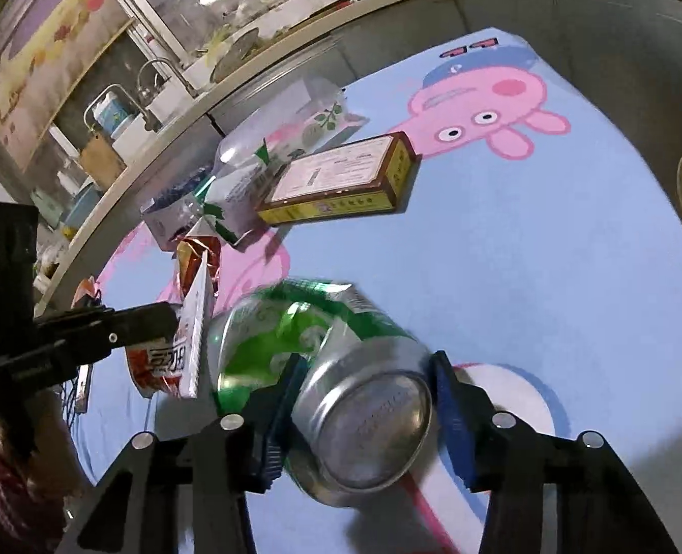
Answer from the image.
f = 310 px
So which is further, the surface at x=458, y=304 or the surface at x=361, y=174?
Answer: the surface at x=361, y=174
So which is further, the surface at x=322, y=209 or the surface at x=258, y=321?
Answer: the surface at x=322, y=209
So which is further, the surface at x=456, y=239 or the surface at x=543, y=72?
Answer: the surface at x=543, y=72
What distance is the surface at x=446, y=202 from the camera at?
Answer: 17.9 cm
